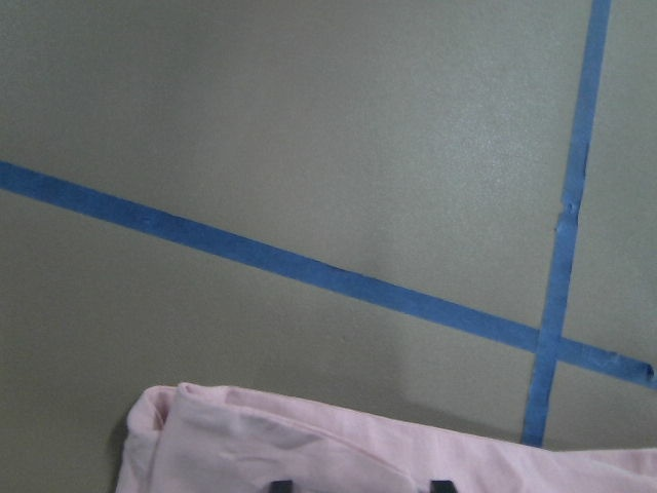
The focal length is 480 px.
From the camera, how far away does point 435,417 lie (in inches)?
7.17

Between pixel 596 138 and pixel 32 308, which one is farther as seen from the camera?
pixel 596 138

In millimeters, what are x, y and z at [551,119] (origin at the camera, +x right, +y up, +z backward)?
(101, 59, -216)

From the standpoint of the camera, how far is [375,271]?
0.189 meters

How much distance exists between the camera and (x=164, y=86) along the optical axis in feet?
0.623

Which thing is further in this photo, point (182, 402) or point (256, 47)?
point (256, 47)

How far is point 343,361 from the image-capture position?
0.591ft

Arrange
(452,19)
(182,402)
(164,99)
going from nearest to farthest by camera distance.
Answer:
(182,402)
(164,99)
(452,19)

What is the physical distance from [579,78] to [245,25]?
0.155 metres

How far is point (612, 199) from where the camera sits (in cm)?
21.4

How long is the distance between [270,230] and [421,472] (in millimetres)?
104

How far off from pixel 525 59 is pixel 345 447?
18.6cm

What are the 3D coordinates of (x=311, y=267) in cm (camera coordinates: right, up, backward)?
(-0.7, -0.7, -18.5)

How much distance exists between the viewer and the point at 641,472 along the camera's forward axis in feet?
0.625

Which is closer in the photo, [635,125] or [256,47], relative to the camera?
[256,47]

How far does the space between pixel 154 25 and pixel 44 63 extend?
4.5cm

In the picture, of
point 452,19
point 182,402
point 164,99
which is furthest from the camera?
point 452,19

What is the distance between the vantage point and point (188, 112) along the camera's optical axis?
190 millimetres

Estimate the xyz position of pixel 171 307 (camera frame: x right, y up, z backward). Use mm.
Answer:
(-57, -21, -174)

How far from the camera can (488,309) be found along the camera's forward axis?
0.194 metres

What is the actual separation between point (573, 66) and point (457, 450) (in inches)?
7.10

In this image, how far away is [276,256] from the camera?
0.184 m

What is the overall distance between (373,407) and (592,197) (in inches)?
5.29
